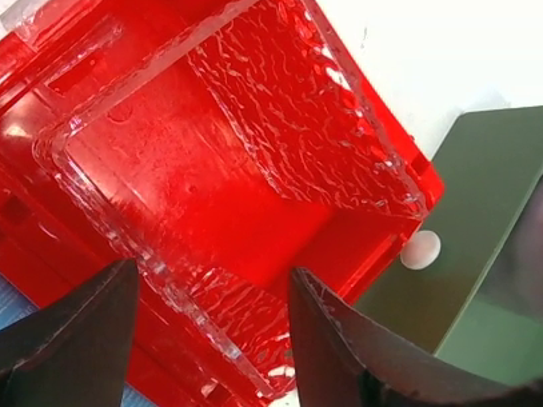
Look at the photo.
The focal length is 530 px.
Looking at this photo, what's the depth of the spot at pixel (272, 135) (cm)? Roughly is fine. about 22 cm
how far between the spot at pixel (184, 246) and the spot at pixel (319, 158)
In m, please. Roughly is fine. about 0.08 m
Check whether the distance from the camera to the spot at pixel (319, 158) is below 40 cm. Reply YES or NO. YES
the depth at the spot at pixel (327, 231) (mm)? about 267 mm
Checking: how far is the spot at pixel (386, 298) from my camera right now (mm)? about 271 mm
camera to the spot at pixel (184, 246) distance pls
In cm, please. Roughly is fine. about 24 cm
